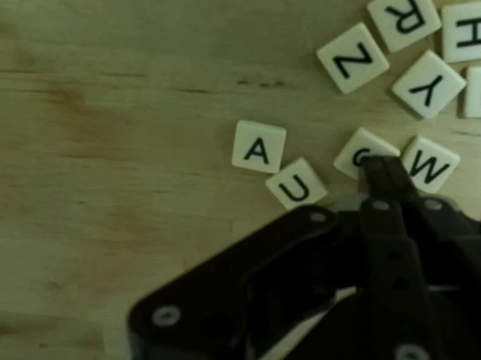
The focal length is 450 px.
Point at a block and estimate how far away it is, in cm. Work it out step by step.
Pixel: (404, 11)
Edge pixels: (378, 29), (432, 0)
Apparent size = sqrt((432 - 378)**2 + (29 - 0)**2) = 61 px
True size ~ 1.9 cm
Distance from the camera = focal length * true size / apparent size = 450 * 1.9 / 61 = 14.0 cm
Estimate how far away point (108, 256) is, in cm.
20.4
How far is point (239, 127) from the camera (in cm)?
16.8
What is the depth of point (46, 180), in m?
0.19
